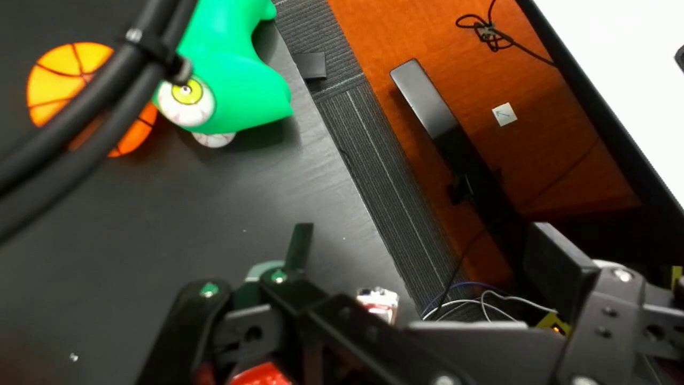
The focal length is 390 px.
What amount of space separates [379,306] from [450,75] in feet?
3.494

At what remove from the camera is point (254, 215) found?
249mm

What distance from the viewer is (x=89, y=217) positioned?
247mm

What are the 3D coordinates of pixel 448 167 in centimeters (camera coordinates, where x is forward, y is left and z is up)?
(105.5, -27.7, 7.0)

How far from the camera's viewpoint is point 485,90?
3.601ft

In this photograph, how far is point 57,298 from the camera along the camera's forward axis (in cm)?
24.0

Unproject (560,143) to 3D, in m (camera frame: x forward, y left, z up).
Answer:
(1.067, -0.586, 0.136)

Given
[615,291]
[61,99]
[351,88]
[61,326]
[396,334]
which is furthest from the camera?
[351,88]

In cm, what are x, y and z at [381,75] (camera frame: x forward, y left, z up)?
(110.0, -10.2, 33.2)

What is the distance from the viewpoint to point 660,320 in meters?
0.111

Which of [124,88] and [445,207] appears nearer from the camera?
[124,88]

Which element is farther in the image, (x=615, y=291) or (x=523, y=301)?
(x=523, y=301)

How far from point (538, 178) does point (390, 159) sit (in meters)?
0.398

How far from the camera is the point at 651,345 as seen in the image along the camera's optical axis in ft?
0.371

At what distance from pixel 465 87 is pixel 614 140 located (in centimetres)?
76.3

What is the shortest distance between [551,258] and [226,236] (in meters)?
0.182

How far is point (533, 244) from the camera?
15.4 centimetres

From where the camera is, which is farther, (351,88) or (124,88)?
(351,88)

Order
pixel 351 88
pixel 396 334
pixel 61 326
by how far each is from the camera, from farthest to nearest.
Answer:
pixel 351 88, pixel 61 326, pixel 396 334

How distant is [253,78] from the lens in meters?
0.206

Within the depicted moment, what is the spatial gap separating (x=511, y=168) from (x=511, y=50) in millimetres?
347

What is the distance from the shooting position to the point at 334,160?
0.838 feet

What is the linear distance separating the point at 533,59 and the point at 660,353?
1.171 m
